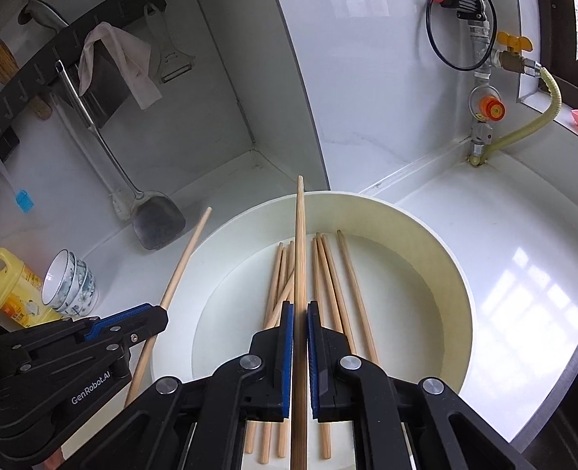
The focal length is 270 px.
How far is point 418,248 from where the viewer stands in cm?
23.6

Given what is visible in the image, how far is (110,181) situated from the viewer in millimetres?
397

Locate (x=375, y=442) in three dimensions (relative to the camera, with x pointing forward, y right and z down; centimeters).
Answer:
(4.3, 1.9, 4.6)

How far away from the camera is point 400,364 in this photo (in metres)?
0.196

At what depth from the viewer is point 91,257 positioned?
447mm

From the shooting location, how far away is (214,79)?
0.395 metres

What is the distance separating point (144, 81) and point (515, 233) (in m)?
0.554

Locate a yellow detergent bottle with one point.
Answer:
(14,288)

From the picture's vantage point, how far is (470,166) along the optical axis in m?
0.363

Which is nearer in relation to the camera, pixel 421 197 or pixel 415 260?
pixel 415 260

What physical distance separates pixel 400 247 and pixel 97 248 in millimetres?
554

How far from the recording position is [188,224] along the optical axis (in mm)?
460

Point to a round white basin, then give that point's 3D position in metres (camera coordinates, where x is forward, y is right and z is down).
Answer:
[448,258], at (0.193, 0.134, 0.019)

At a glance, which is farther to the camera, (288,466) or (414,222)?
(414,222)

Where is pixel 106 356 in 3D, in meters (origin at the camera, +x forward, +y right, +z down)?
(0.086, -0.081, 0.052)

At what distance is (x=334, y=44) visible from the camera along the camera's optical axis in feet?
0.645

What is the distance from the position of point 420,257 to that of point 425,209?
0.407ft

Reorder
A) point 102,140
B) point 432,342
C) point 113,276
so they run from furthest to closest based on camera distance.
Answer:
point 113,276 → point 102,140 → point 432,342

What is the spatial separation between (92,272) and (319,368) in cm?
58.4
